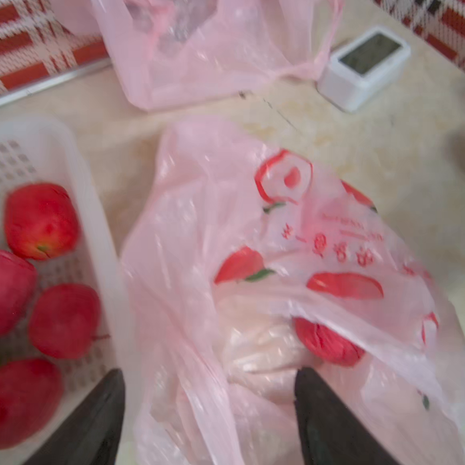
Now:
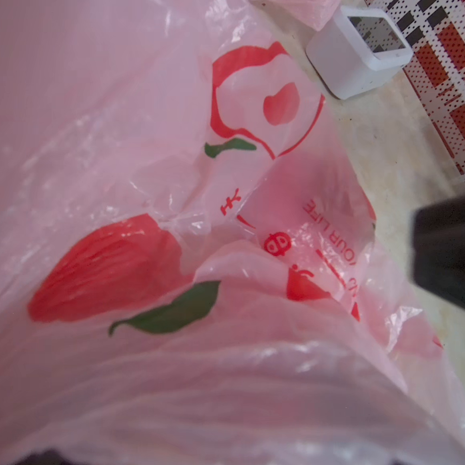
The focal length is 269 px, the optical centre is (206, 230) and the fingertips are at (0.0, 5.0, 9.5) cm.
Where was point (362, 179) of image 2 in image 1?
[379, 167]
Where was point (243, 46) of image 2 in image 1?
[266, 160]
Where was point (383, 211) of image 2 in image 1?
[402, 184]
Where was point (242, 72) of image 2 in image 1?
[269, 169]
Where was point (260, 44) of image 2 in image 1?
[274, 154]
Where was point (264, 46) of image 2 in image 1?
[276, 154]
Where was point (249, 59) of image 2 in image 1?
[271, 163]
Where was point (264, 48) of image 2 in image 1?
[277, 155]
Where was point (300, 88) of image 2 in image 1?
[299, 166]
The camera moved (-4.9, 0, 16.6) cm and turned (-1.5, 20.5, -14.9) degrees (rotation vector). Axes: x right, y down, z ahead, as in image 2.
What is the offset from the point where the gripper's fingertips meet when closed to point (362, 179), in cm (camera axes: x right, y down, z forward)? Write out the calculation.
In image 1: (379, 167)
Lens distortion: small
Corrected for the turn = (379, 167) rotated by (1.5, -20.5, 14.9) degrees = (275, 198)
Shift in x = 275 − 362 = -87 px
Pixels from centre = 275 − 206 = 69 px
Depth = (focal length × move right − pixels from centre × move ahead) ÷ shift = (269 × (-4.9) − 69 × 16.6) ÷ (-87) = (-1318.1 − 1145.4) ÷ (-87) = -2463.5 ÷ (-87) = 28.3 cm
Right of the camera ≈ 16.3 cm
Down from the camera ≈ -5.0 cm
From the fingertips = (right, down, depth) − fingertips = (16.3, -5.0, 28.3) − (0.0, 5.0, 9.5) = (16.3, -10.0, 18.8) cm
Would closing now pinch that exact spot? no
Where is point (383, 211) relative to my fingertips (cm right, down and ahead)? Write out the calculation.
In image 1: (402, 184)
Lens distortion: small
Corrected for the turn = (402, 184) rotated by (1.5, -20.5, 14.9) degrees = (287, 217)
Shift in x = 287 − 383 = -96 px
Pixels from centre = 287 − 206 = 81 px
Depth = (focal length × move right − pixels from centre × move ahead) ÷ shift = (269 × (-4.9) − 81 × 16.6) ÷ (-96) = (-1318.1 − 1344.6) ÷ (-96) = -2662.7 ÷ (-96) = 27.7 cm
Right of the camera ≈ 18.2 cm
Down from the camera ≈ -1.8 cm
From the fingertips = (right, down, depth) − fingertips = (18.2, -1.8, 27.7) − (0.0, 5.0, 9.5) = (18.2, -6.8, 18.2) cm
Would closing now pinch that exact spot? no
